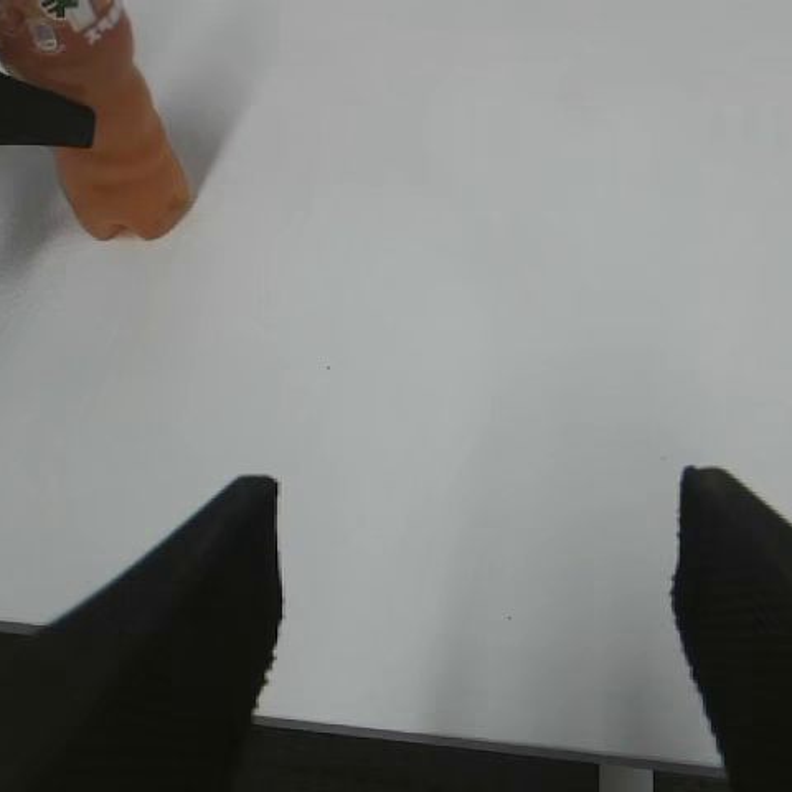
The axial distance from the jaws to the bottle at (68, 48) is 25.5 centimetres.
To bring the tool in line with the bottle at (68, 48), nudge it left.
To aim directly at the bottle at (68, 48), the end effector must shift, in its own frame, up.
